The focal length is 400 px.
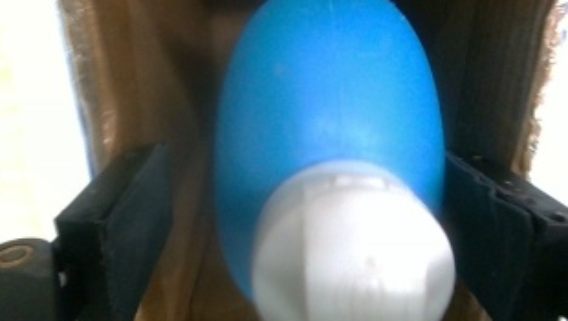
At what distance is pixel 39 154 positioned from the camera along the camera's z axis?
0.863ft

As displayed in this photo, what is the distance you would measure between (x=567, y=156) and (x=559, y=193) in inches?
1.00

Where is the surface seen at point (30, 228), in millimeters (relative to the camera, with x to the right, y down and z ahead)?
(-196, 52, 295)

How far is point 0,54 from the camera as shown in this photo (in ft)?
0.814

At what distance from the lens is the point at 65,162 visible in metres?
0.265

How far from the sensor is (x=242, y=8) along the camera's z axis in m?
0.236

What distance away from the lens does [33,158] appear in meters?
0.265

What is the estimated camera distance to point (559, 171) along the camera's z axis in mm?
265

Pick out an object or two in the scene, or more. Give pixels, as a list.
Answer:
- brown cardboard box (138, 74)
- white cap (352, 257)
- blue bottle (330, 109)

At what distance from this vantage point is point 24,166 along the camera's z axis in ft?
0.907

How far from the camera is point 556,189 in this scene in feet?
0.885

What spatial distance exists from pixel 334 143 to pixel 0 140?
291mm

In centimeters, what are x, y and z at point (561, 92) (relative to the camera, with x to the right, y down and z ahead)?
(16.7, -4.1, 24.8)

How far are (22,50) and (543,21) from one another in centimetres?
27.0
